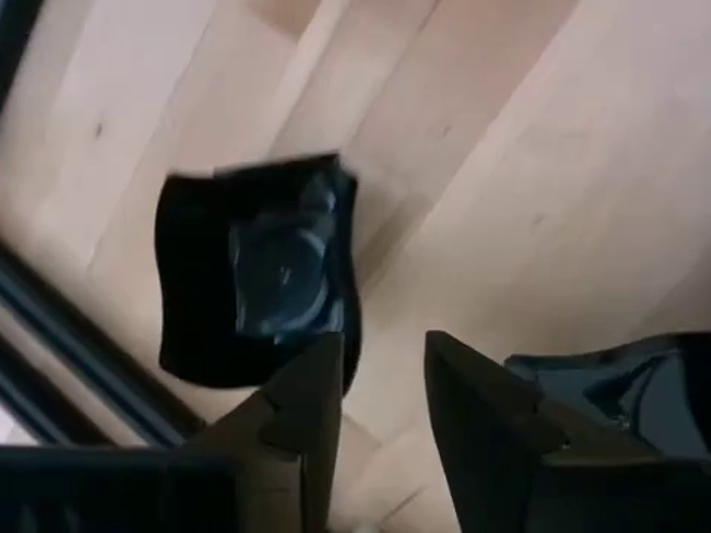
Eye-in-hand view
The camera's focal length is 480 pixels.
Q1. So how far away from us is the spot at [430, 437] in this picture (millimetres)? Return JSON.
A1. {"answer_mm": 238}

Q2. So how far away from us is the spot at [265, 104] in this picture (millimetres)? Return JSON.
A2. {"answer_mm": 238}

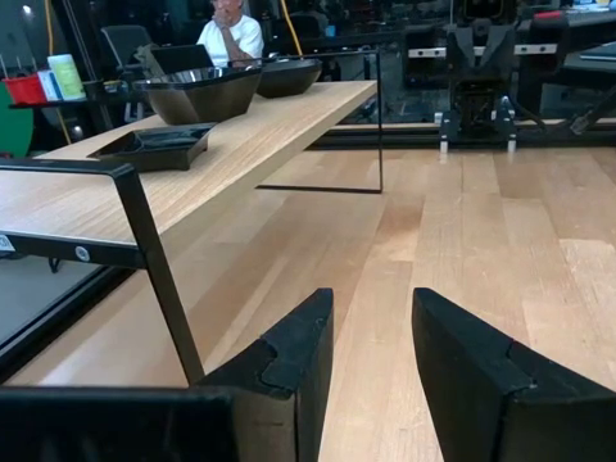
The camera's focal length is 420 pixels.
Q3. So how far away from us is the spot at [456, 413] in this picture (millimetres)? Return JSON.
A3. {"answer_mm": 76}

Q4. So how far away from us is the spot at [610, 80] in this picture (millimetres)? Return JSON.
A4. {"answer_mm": 890}

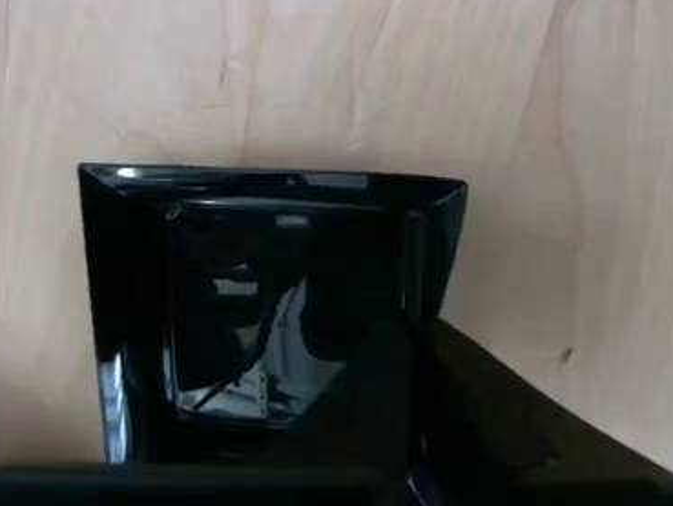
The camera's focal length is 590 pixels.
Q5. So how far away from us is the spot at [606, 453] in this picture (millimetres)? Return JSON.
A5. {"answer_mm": 63}

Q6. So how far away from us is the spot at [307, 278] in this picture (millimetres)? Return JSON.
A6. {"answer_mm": 110}

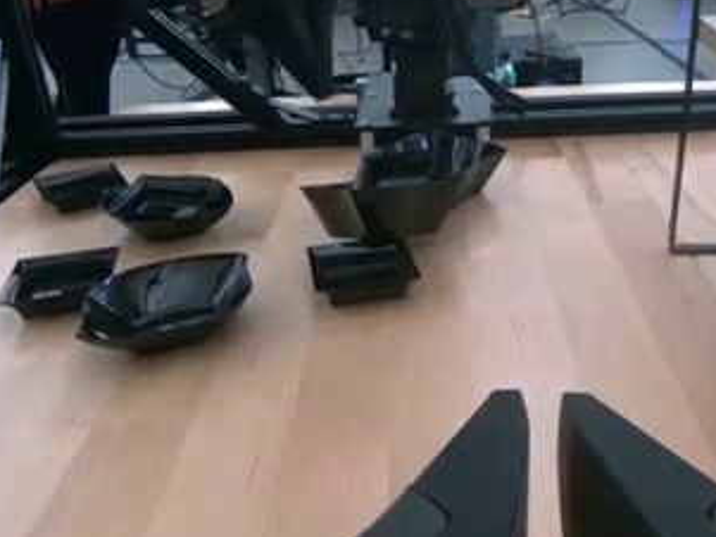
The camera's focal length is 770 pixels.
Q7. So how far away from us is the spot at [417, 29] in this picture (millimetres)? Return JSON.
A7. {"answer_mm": 548}

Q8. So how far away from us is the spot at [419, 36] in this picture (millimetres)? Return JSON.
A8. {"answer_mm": 552}

